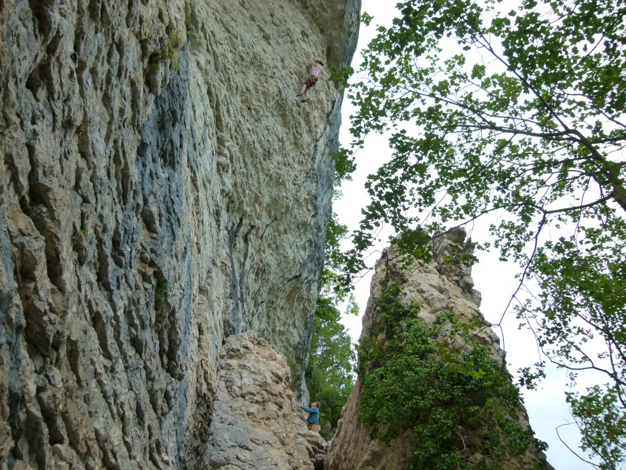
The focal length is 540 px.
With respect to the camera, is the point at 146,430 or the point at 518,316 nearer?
the point at 146,430

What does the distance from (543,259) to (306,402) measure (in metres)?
12.3

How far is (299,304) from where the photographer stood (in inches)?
674

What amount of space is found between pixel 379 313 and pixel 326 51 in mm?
8992

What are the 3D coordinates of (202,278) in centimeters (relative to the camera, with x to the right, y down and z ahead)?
(-212, 83, 1039)

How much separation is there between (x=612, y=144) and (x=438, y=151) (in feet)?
8.00

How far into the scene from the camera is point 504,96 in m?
8.64

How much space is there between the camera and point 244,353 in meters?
11.6

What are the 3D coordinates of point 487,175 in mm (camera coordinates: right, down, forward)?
(2727, -931, 8461)

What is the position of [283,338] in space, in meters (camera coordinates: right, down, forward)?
(-0.89, 3.17, 16.64)

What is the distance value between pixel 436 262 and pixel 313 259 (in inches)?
165

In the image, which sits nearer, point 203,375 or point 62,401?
point 62,401

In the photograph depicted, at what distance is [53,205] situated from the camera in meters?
4.43

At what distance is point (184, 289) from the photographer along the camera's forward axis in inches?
326

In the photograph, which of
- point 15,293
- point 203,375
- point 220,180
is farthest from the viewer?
point 220,180

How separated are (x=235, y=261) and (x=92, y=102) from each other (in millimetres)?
7788

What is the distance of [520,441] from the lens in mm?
11312

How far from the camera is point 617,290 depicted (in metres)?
7.32

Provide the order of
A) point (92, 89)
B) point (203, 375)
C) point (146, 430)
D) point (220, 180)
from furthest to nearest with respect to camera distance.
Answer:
point (220, 180), point (203, 375), point (146, 430), point (92, 89)

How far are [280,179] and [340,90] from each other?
528 centimetres

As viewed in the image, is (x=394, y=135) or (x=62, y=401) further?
(x=394, y=135)

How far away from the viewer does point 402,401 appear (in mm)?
12695

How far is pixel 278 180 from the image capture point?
14.8 meters
